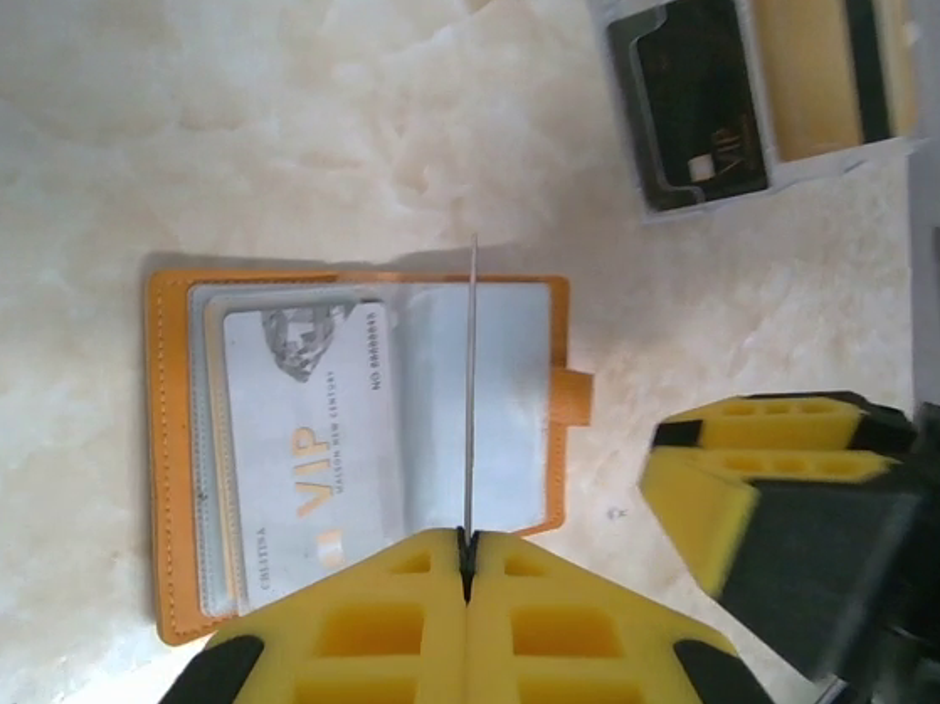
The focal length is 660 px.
Query: Measured from the black VIP card at pixel x=678, y=52, is the pale VIP card at pixel x=315, y=447 up or down in the camera frame?
Result: down
Query: I need to know whether the black VIP card at pixel x=678, y=52 is too wide for fingers that open to 4.4 inches. Is it? Answer yes or no.
Result: no
Query: Which way across the photo must the black VIP card at pixel x=678, y=52 be dragged so that it reaches the card holder at pixel x=532, y=397? Answer right or left.
Result: left
Query: Pretend the robot grabs the black VIP card at pixel x=678, y=52 and brings it to the pale VIP card at pixel x=315, y=447. Does the gripper carry it left or right in the frame?
Result: left
